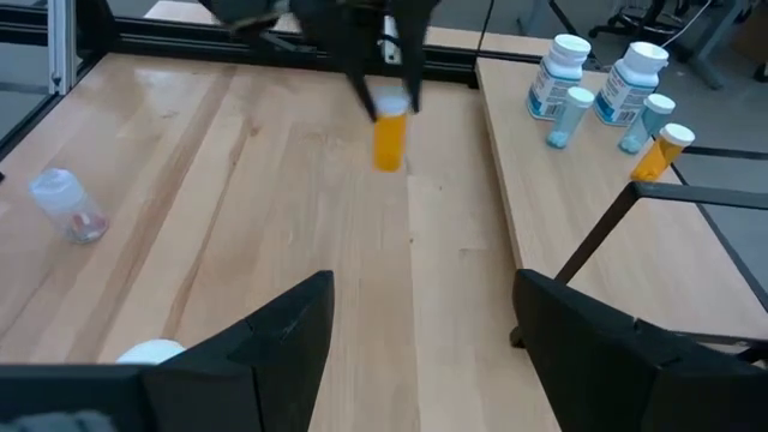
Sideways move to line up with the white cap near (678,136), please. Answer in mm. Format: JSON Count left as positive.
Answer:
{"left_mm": -256}
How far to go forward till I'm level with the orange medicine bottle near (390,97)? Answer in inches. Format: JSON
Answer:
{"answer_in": 7.0}
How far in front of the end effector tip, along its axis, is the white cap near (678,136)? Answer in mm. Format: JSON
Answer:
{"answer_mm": 259}
